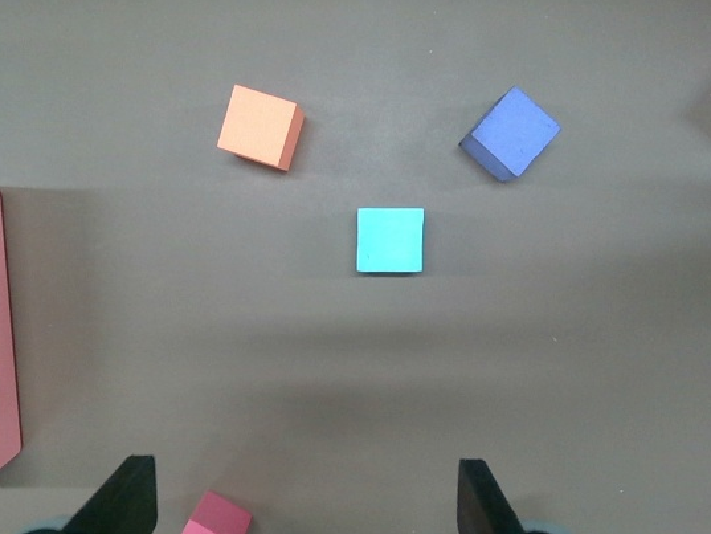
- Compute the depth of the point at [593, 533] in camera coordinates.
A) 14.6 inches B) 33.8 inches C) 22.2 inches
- C
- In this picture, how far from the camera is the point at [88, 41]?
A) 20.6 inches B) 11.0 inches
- A
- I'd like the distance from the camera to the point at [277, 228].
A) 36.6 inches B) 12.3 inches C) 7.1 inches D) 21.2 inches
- D
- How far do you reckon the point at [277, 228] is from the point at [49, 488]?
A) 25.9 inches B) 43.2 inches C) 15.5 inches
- C
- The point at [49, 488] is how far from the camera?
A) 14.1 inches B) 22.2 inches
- B
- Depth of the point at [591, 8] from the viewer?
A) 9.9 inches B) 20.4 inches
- B
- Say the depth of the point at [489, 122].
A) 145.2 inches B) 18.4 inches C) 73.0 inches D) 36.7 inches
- B
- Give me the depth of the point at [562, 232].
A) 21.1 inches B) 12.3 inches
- A
